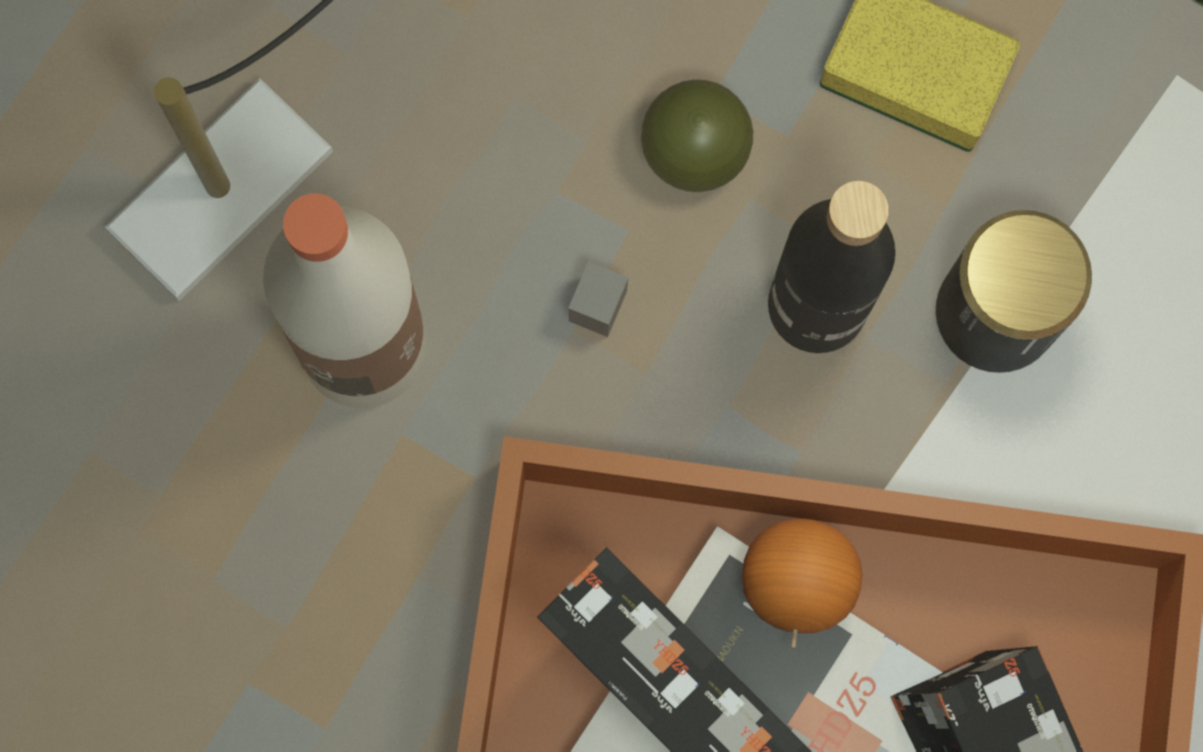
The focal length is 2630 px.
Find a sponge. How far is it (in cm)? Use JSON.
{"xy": [921, 67], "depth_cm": 156.3}
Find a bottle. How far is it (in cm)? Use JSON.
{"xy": [833, 270], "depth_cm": 140.5}
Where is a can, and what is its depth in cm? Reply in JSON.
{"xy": [1013, 290], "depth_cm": 146.3}
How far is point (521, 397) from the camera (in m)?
1.562
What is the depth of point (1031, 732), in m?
1.432
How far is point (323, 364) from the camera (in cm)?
143.1
